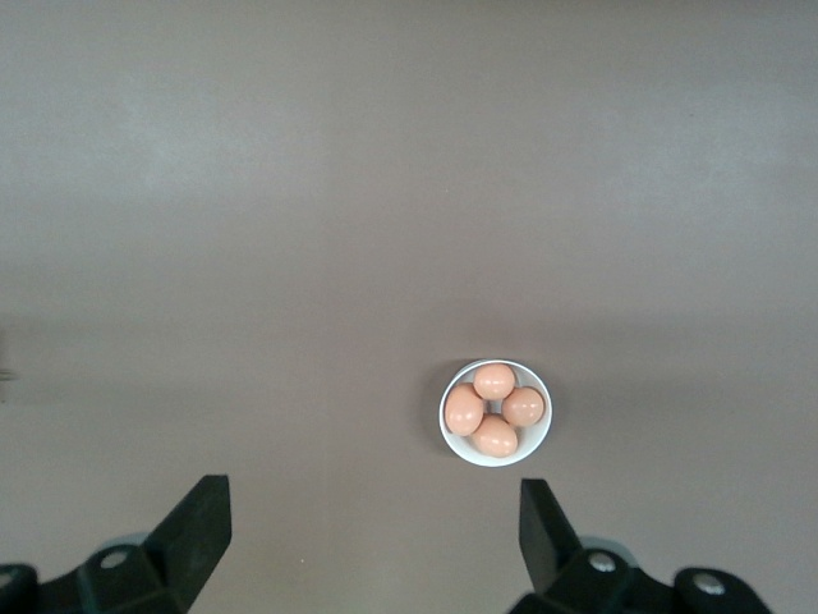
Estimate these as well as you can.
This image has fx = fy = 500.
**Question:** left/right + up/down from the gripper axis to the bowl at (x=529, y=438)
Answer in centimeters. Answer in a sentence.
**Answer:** To center the bowl at (x=529, y=438) on the tool axis, the gripper moves 14.3 cm to the right and 12.5 cm down.

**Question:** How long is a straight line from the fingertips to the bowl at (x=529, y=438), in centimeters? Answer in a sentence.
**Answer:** The distance from the fingertips to the bowl at (x=529, y=438) is 41.0 cm.

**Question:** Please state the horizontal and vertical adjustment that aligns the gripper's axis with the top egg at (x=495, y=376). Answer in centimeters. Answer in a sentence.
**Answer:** The sideways and vertical offset from the gripper's axis to the top egg at (x=495, y=376) is 9.9 cm to the right and 4.8 cm down.

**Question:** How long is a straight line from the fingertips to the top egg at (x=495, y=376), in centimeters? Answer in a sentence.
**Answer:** The distance from the fingertips to the top egg at (x=495, y=376) is 35.4 cm.

